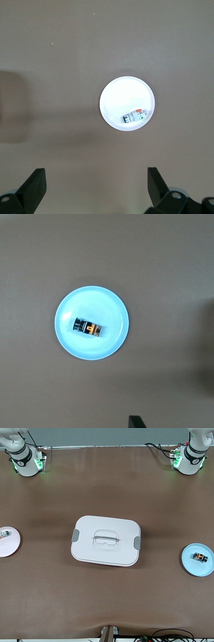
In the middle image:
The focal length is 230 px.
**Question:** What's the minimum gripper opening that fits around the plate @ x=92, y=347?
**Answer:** approx. 18.7 centimetres

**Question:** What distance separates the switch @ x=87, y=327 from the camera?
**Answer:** approx. 54.4 centimetres

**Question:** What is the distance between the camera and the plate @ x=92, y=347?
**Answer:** approx. 58.1 centimetres

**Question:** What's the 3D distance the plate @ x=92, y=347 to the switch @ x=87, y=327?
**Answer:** approx. 6.3 centimetres

